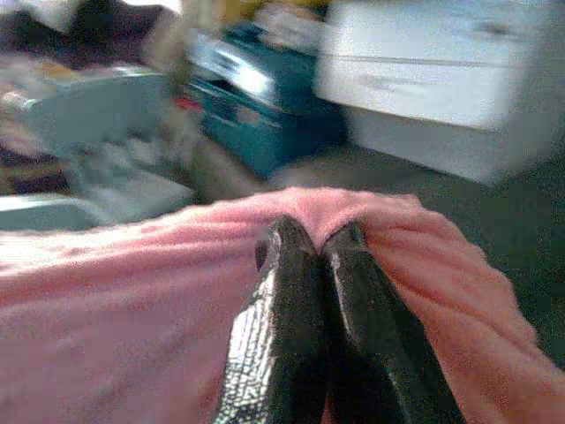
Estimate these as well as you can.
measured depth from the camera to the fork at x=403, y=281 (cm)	Not in the image.
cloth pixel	x=132, y=291
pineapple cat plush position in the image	Not in view.
